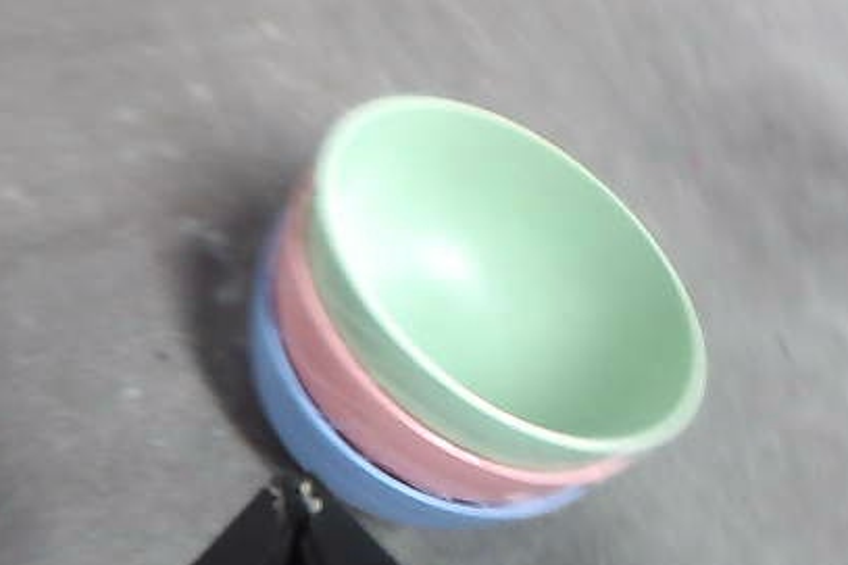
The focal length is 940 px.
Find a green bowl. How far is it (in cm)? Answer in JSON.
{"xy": [494, 286], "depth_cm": 41.0}
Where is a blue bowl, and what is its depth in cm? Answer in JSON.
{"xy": [313, 443], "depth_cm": 32.3}
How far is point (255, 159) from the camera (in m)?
0.470
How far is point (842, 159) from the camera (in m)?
0.656
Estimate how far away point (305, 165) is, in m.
0.479
